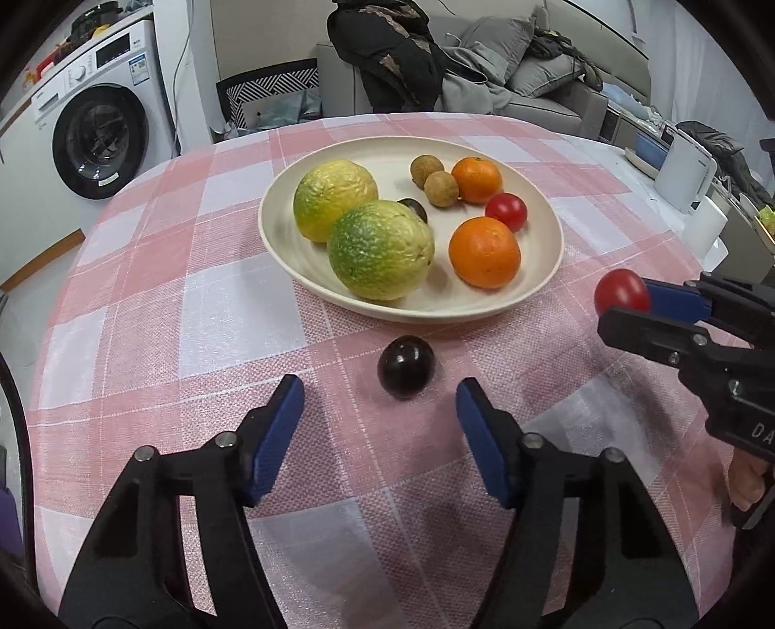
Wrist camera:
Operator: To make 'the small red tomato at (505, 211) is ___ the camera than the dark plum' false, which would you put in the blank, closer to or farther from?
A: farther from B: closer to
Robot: B: closer to
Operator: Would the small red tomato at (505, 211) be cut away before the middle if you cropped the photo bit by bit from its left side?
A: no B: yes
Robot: A: no
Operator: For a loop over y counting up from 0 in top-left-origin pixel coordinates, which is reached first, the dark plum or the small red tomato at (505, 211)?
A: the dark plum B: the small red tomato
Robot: B: the small red tomato
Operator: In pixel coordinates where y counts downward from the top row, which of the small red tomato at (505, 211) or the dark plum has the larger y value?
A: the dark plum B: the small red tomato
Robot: A: the dark plum
